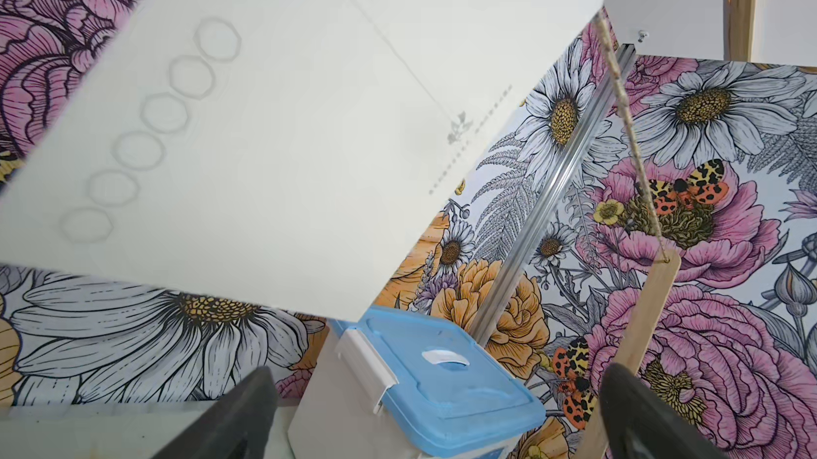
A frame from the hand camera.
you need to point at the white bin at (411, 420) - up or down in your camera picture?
down
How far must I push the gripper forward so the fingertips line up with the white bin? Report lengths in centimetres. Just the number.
13.3
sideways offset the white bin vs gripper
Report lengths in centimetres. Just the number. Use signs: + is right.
-3.0
